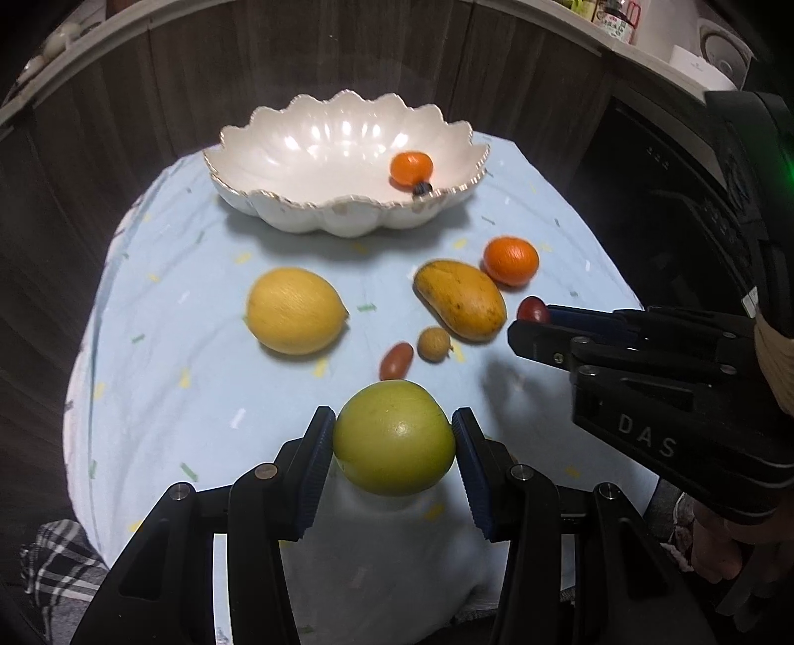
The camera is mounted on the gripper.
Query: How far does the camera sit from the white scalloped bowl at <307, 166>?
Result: About 311 mm from the camera.
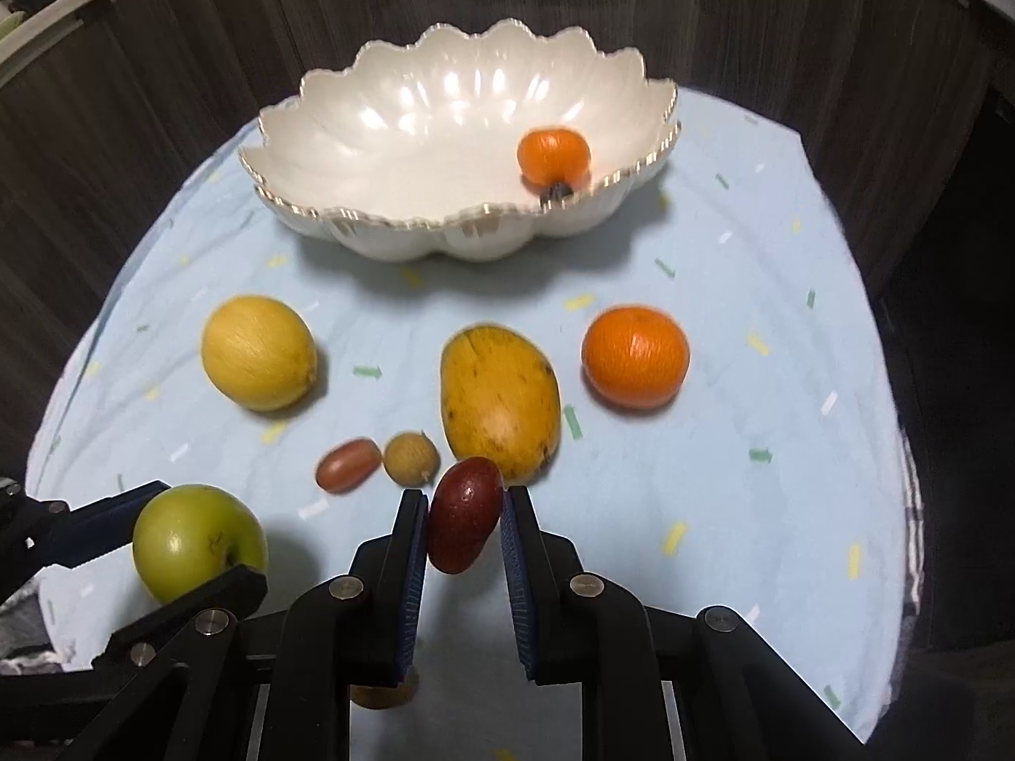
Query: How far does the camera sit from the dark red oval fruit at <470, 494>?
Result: About 115 mm from the camera.
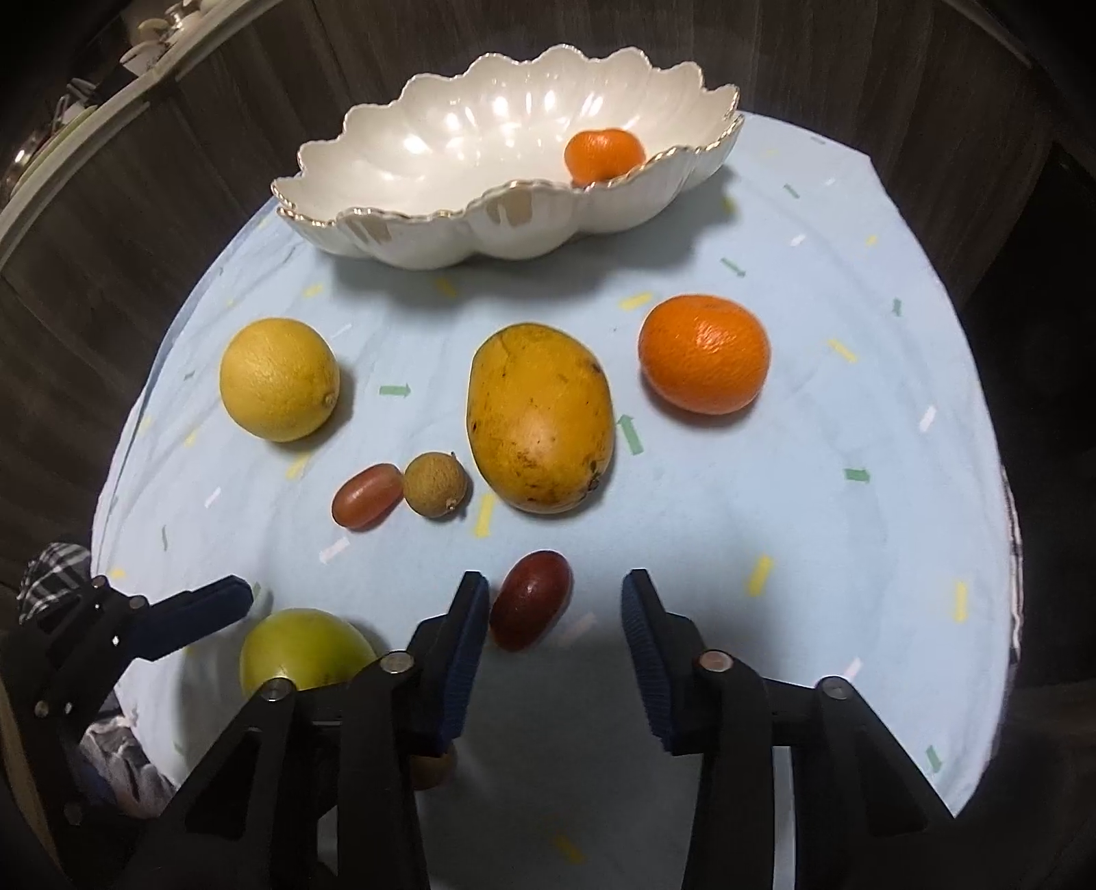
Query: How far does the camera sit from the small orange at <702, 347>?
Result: About 123 mm from the camera.
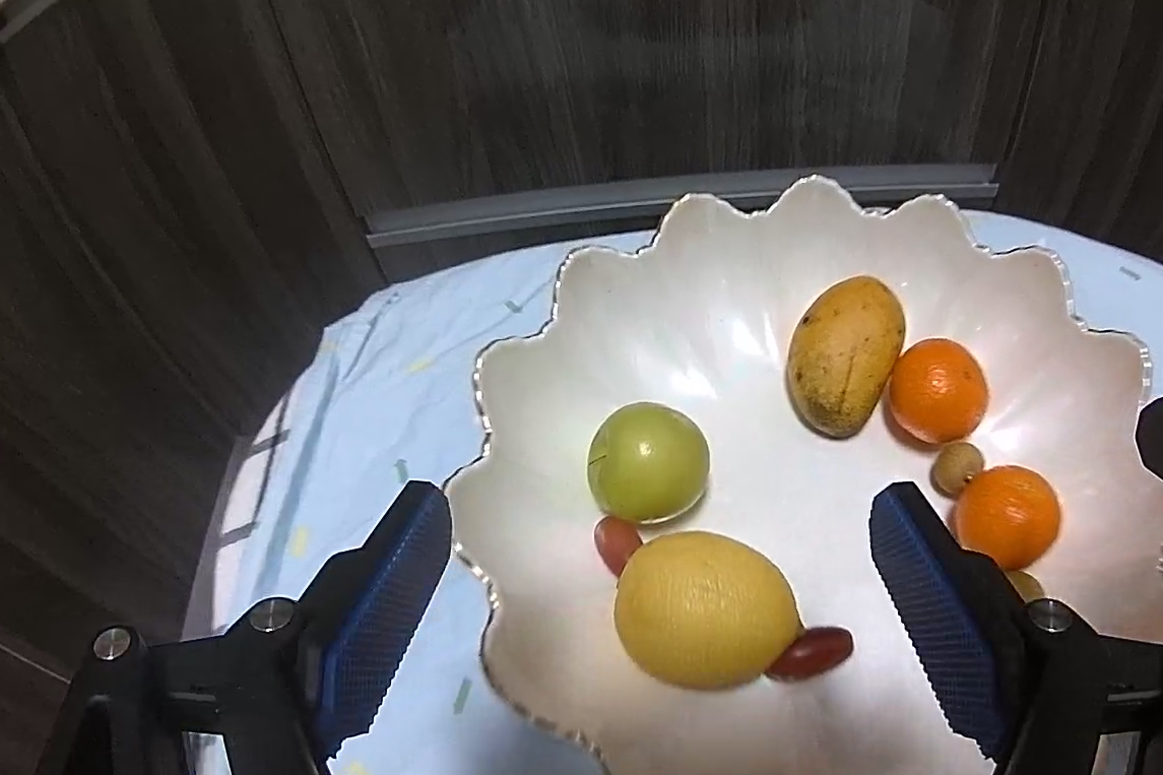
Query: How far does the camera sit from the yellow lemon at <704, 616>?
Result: About 179 mm from the camera.
